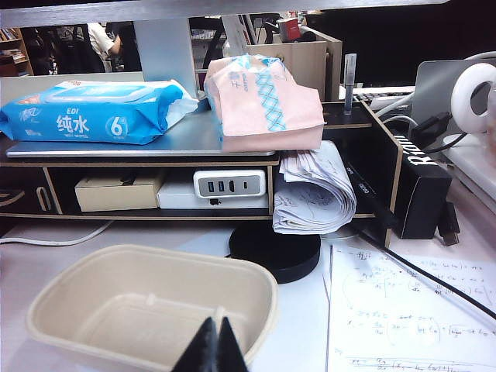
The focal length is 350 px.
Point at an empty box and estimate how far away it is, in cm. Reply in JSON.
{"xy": [155, 253], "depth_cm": 32.8}
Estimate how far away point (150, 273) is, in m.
0.332
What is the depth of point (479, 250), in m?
0.386
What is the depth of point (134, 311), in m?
0.324
